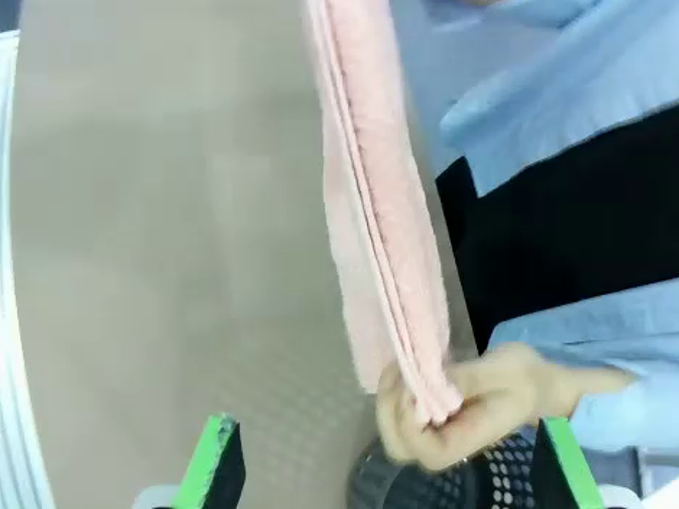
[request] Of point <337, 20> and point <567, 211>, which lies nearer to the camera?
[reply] Point <337, 20>
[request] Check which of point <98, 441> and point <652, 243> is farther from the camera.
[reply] Point <98, 441>
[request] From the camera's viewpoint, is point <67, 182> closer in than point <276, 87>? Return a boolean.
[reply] True
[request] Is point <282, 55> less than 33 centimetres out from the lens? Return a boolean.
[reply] False
